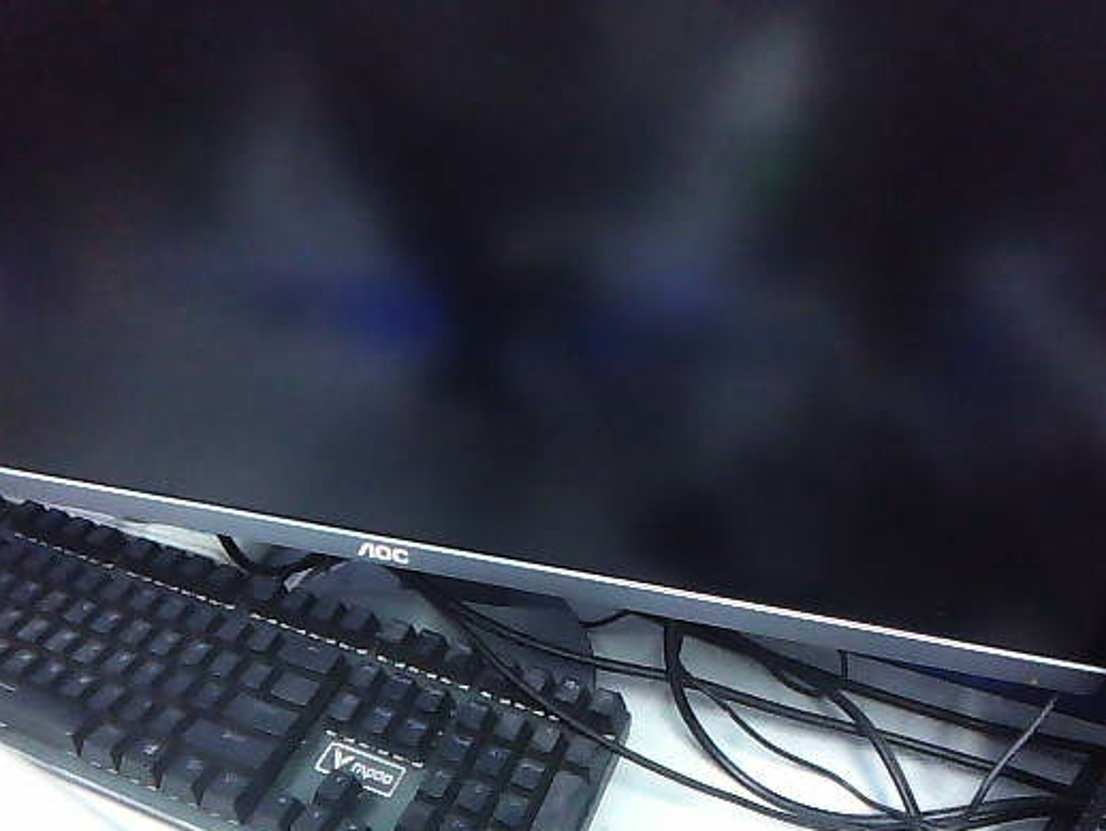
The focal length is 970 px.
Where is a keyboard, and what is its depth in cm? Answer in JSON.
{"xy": [340, 746], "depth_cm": 47.7}
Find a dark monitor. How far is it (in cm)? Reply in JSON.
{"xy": [810, 321], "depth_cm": 33.7}
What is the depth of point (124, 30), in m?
0.326
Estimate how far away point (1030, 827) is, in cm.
51.0
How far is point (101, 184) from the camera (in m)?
0.361
